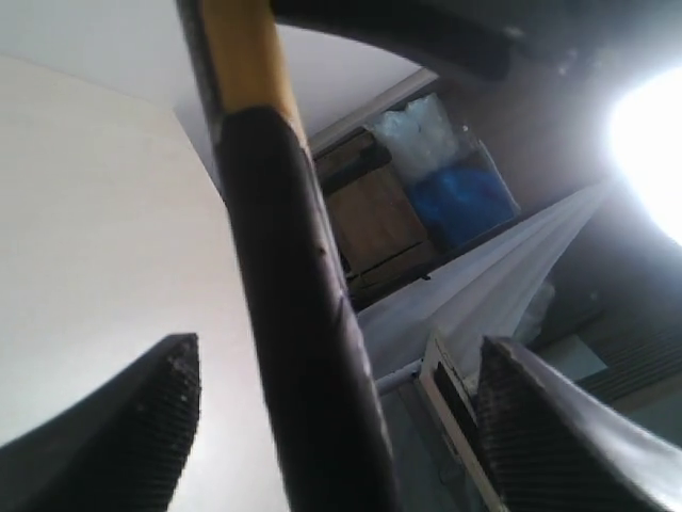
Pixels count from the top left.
(1) What's the sideways correction so the jaws line up with the black handle at (304, 321)? (Unit: cm) Number only. Count right as positive.
Solution: -0.8
(2) please estimate depth for the black handle at (304, 321)
(Unit: cm) Number only.
Solution: 8.9
(3) To point directly at the black handle at (304, 321), which way does the arm need to shift in the wrist camera view, upward or downward?
Solution: up
